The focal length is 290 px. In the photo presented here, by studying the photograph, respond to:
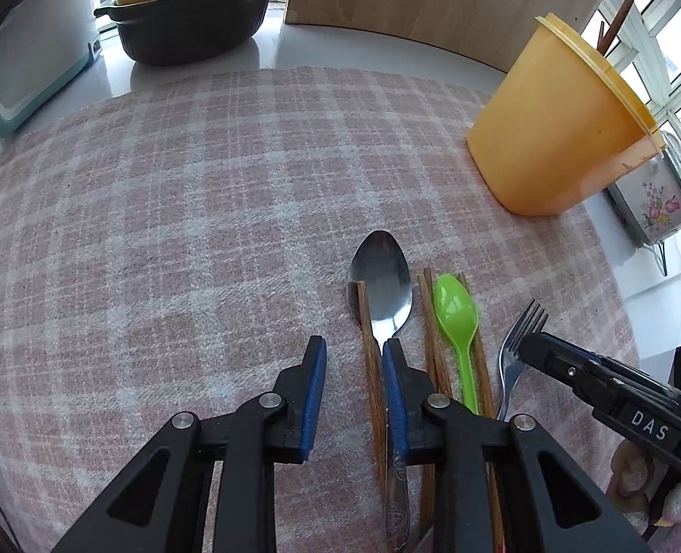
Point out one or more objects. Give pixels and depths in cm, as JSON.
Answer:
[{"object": "steel spoon", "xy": [382, 277], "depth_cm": 14.3}, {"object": "orange container", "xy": [556, 142], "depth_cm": 12.9}, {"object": "checked cloth", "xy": [164, 236], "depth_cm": 12.7}]

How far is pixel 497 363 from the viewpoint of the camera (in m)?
0.149

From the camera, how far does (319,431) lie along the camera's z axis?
11.5cm

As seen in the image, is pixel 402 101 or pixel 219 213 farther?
pixel 402 101

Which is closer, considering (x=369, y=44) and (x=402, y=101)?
(x=402, y=101)

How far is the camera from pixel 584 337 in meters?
0.178

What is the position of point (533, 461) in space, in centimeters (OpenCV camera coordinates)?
(4.6, 4.5, 4.7)

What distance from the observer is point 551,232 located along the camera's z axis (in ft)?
0.686

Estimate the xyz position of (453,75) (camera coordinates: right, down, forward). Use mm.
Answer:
(140, -254, 278)

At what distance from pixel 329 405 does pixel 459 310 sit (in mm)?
84

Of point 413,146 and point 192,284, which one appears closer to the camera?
point 192,284

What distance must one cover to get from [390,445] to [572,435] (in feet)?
0.541

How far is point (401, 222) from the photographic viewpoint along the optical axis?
0.165 metres

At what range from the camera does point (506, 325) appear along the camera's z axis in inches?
6.26

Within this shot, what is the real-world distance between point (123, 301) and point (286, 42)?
28.0 cm

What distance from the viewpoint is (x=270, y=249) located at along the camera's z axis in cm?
13.9

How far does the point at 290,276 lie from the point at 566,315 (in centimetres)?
21.4

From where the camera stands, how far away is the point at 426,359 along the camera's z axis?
0.139 metres
